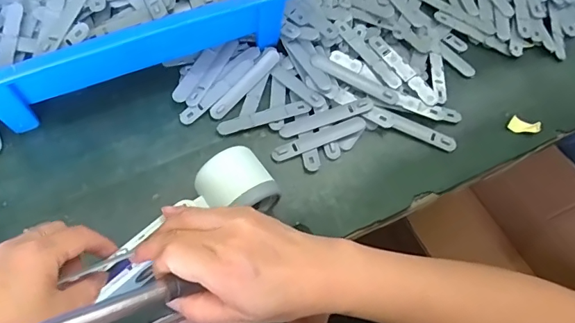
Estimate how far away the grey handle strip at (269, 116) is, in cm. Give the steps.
Edges: (216, 130), (308, 104)
Physical size: about 9.5 cm
Apparent size = sqrt((308 - 216)^2 + (130 - 104)^2) = 96 px
Focal length: about 440 px
Depth = focal length * physical size / apparent size = 440 * 9.5 / 96 = 43.5 cm
